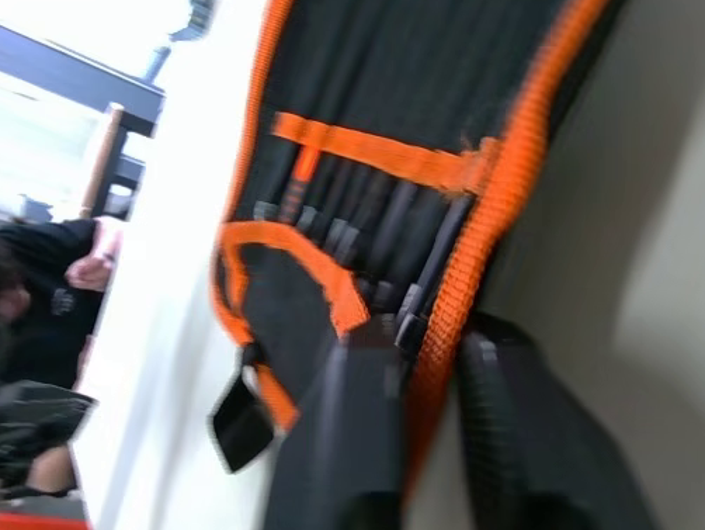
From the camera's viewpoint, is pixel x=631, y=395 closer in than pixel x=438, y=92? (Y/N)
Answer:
Y
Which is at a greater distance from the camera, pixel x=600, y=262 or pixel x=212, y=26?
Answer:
pixel x=212, y=26
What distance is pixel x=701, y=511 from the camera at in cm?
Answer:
Estimated at 7.4 cm.
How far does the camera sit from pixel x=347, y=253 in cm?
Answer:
15.1 cm, roughly.
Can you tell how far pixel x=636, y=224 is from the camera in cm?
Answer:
Close to 9.3 cm.
